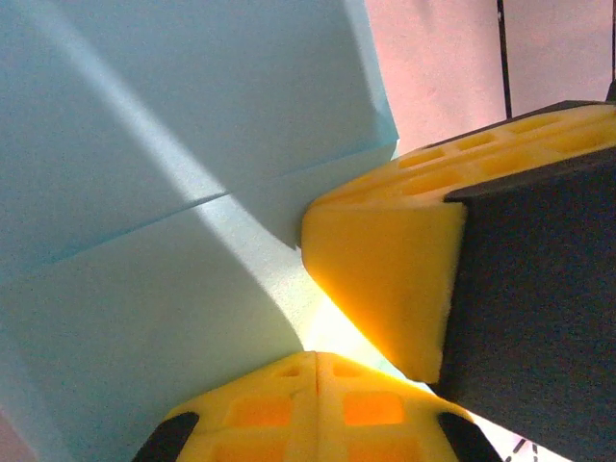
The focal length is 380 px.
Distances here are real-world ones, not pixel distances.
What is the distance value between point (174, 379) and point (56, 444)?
2.1 cm

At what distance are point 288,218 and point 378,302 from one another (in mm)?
29

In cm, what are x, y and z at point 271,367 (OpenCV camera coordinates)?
(-0.7, 2.9, 8.2)

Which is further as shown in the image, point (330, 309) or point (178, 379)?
point (330, 309)

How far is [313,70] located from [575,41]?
139mm

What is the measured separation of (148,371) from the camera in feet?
0.237

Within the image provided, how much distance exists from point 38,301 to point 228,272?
3.3cm

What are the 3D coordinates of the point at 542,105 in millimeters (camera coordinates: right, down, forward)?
(93, -50, 148)

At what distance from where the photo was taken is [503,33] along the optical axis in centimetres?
12.7

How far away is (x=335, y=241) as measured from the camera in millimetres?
76

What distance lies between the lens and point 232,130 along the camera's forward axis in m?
0.076

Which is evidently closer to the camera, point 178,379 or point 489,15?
point 178,379

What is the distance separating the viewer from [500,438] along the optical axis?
0.161 m

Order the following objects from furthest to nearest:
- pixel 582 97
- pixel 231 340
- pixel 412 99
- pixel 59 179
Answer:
pixel 582 97
pixel 412 99
pixel 231 340
pixel 59 179

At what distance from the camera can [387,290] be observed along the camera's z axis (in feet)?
0.217

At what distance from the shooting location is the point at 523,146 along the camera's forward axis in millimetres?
68

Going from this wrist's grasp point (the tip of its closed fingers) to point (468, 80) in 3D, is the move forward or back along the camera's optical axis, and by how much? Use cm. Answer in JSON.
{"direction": "forward", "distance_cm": 2.5}

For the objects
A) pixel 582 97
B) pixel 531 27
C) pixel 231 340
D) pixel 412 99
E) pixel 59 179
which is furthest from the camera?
pixel 582 97

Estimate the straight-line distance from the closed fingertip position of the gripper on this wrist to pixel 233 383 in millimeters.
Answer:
25

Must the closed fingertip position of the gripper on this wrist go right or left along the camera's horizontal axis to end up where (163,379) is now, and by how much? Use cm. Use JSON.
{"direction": "left", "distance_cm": 2.9}

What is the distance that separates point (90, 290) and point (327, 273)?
0.044 metres

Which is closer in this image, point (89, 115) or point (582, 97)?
point (89, 115)

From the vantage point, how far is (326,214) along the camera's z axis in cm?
7.7

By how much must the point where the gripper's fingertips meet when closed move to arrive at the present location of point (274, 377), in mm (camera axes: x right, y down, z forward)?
(-8, -5, -17)

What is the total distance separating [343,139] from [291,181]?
18 mm

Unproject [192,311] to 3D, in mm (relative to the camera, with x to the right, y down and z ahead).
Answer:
(-23, 16, 76)

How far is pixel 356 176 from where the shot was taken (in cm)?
9.7
